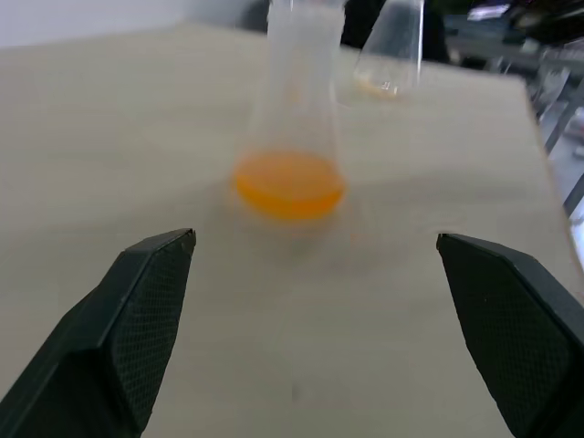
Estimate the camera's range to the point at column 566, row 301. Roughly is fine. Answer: 63 millimetres
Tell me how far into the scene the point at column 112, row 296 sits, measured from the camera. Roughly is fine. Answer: 63 millimetres
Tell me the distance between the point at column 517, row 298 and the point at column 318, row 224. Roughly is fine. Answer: 169 millimetres
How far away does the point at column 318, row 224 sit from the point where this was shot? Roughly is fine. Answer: 235 millimetres
